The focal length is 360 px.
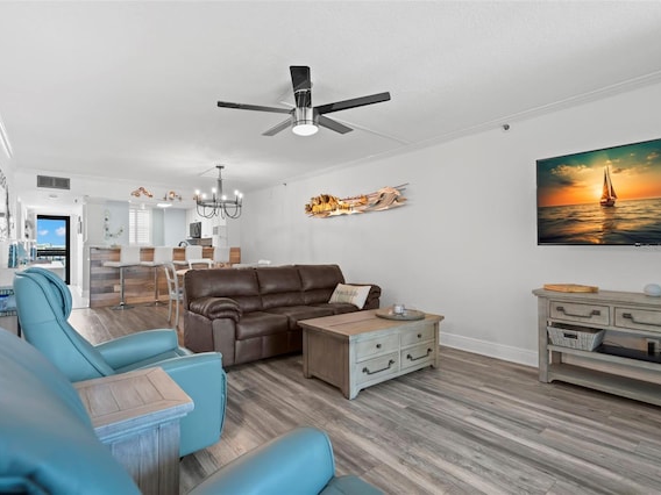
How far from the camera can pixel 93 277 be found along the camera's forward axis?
6891 mm

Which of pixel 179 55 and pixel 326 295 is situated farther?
pixel 326 295

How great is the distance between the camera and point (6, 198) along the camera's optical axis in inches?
179

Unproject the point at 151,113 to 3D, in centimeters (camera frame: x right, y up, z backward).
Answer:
(-187, 140, -365)

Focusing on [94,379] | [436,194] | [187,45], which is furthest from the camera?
[436,194]

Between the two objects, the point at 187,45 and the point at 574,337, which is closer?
the point at 187,45

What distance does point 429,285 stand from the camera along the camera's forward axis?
187 inches

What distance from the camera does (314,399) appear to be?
9.47 feet

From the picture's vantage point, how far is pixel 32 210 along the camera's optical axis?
10061 millimetres

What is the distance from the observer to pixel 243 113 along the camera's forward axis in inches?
146

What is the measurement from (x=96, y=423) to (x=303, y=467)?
2.15 feet

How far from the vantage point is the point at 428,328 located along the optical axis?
3.58 meters

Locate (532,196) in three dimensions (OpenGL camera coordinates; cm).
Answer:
(210, 53, -384)

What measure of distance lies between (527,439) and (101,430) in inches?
95.3

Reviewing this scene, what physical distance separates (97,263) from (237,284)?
14.7 ft

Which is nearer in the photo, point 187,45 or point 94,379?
point 94,379

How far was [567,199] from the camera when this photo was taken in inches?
137

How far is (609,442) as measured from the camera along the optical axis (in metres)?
2.33

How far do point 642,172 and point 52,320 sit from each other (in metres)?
4.20

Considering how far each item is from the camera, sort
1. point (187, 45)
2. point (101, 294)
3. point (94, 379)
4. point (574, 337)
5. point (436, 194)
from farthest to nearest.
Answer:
point (101, 294) > point (436, 194) > point (574, 337) > point (187, 45) > point (94, 379)

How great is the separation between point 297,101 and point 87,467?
2869mm

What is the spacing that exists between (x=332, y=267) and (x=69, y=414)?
4.77m

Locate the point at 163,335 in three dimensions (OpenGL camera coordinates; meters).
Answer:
(-1.17, -0.62, -2.46)
